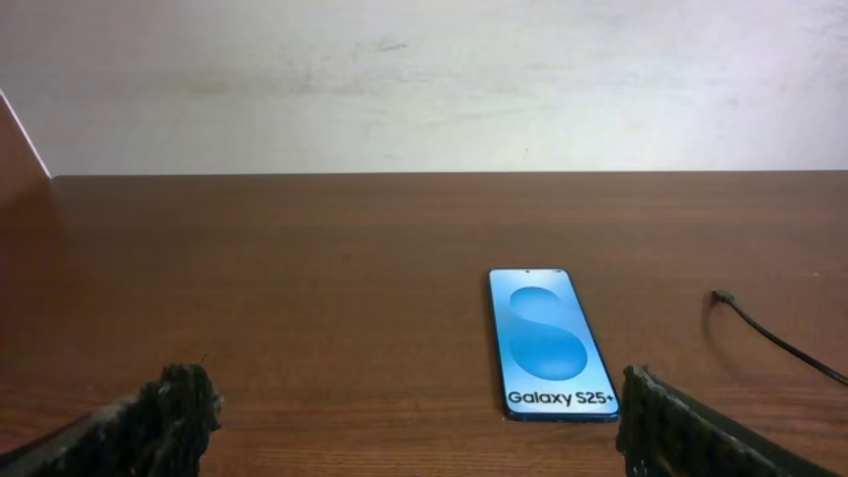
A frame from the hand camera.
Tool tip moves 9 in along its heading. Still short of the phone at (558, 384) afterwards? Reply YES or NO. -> NO.
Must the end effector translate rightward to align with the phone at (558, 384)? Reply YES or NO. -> YES.
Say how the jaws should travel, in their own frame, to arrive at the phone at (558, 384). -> Right 3.6 in, down 5.8 in and forward 5.9 in.
